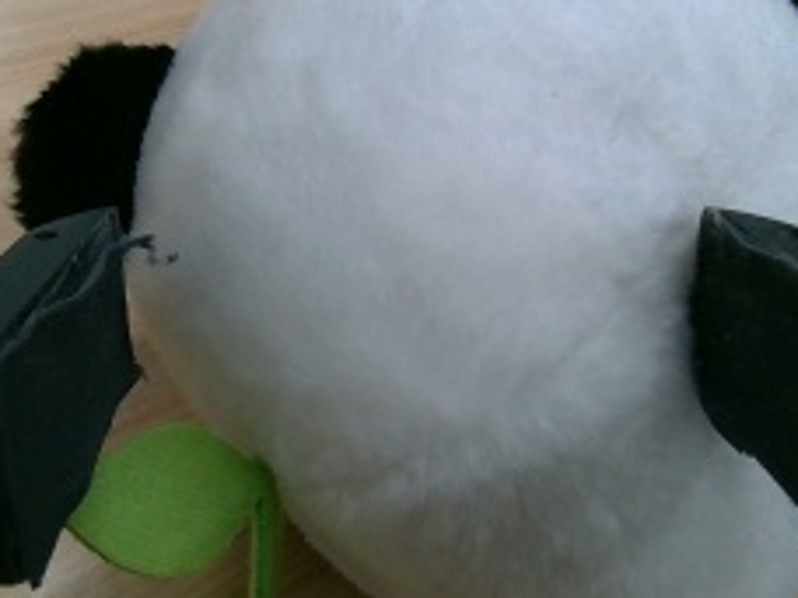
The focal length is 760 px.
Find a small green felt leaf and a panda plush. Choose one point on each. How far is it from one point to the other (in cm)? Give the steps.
Small green felt leaf: at (183, 491), depth ≈ 9.8 cm
Panda plush: at (719, 15), depth ≈ 11.3 cm
Difference in the image plane ≈ 10.2 cm
Depth difference = 11.3 - 9.8 = 1.5 cm
Straight-line distance = sqrt(difference in the image plane^2 + depth difference^2) = sqrt(10.2^2 + 1.5^2) = 10.3 cm
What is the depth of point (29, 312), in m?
0.075
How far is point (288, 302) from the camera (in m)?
0.110
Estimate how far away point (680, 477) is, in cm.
10.8
